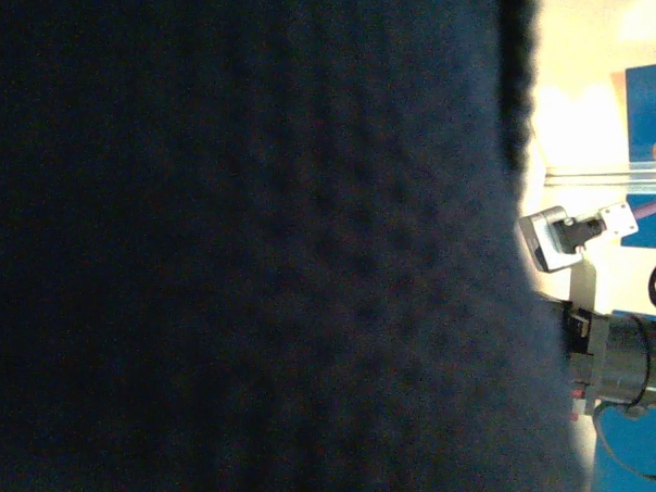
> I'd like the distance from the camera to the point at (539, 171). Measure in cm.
Approximately 75.2 centimetres.
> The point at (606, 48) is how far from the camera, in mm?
510 millimetres or so.
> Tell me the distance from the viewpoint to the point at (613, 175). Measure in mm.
Around 742 millimetres.
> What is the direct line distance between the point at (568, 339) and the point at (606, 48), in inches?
It comes to 16.9 inches.
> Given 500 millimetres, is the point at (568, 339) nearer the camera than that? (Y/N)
Y
